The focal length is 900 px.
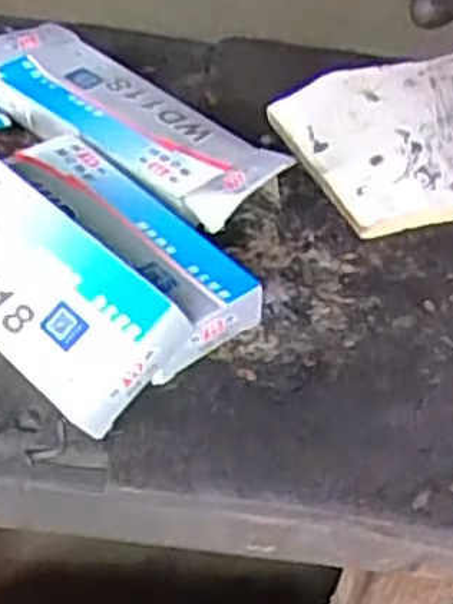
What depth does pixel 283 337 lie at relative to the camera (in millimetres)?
431

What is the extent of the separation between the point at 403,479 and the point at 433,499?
15mm

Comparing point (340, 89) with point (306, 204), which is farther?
point (340, 89)

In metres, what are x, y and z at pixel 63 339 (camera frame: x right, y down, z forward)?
(-0.066, 0.015, 0.370)

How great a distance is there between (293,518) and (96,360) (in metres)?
0.103

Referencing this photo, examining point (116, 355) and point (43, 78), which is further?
point (43, 78)

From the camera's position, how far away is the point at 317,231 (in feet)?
1.611

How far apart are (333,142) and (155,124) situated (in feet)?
0.339

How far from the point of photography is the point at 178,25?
2163 millimetres

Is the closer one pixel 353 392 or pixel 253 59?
pixel 353 392

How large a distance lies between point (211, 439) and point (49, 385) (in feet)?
0.233

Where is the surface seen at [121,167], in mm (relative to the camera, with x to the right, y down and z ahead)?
(-55, -69, 482)

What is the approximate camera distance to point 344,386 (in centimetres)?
41.1

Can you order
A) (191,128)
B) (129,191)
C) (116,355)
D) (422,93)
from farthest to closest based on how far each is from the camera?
(422,93)
(191,128)
(129,191)
(116,355)

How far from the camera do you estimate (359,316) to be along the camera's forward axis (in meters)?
0.445

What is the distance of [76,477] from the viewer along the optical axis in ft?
1.221

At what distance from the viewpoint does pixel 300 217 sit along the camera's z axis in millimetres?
503

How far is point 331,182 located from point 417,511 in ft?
0.679

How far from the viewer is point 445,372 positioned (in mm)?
417

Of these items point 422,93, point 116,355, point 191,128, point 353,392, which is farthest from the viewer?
point 422,93

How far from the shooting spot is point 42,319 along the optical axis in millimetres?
378

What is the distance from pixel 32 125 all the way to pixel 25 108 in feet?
0.035

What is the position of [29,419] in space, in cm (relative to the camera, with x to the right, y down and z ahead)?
(-8.4, 5.0, 38.2)
